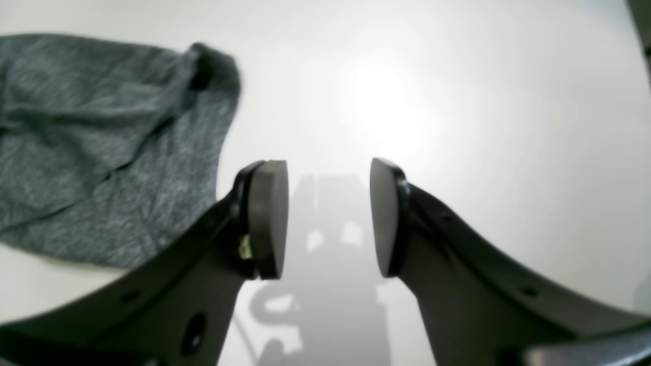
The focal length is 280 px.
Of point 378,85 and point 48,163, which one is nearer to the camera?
point 48,163

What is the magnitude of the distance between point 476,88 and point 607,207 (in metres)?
0.204

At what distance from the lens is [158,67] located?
241 mm

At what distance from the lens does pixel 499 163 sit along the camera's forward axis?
30.5 cm

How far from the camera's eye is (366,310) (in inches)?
9.40

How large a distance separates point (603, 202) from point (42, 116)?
0.555 metres

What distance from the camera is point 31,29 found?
0.239 m

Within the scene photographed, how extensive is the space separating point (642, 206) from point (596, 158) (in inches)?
3.02

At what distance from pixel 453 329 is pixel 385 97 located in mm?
265

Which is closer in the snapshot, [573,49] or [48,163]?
[48,163]

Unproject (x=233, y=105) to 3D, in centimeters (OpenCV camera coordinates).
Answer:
(-8.7, -7.2, 25.9)

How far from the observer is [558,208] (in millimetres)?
305

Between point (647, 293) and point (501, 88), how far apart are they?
27.8 cm

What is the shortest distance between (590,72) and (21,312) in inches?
25.42

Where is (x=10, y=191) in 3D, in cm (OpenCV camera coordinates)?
(-23.2, 0.6, 20.0)

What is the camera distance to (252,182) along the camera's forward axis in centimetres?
8.8

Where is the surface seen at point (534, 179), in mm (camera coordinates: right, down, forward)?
(232, -4, 309)

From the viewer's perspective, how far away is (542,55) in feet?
1.185

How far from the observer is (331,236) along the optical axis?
0.815ft

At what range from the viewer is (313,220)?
0.249 meters

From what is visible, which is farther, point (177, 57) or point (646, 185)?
point (646, 185)
